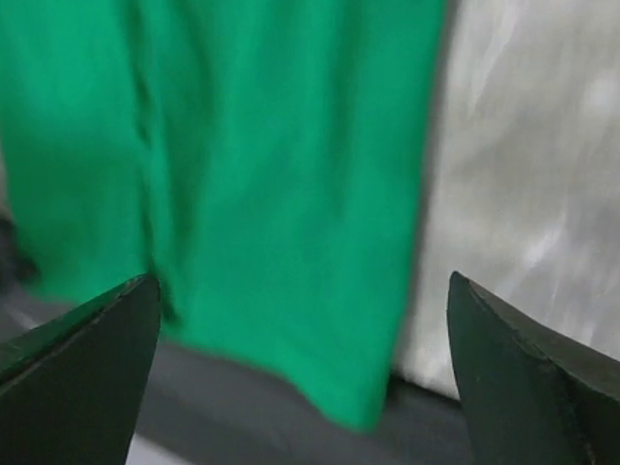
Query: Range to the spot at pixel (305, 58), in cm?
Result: 20.5 centimetres
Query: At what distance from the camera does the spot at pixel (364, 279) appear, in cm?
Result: 23.0 centimetres
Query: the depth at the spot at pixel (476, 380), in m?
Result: 0.119 metres
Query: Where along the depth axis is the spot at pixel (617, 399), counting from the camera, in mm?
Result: 69 millimetres
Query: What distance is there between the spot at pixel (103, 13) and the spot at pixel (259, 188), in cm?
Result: 9.8 centimetres
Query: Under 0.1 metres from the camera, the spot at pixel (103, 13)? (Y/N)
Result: N
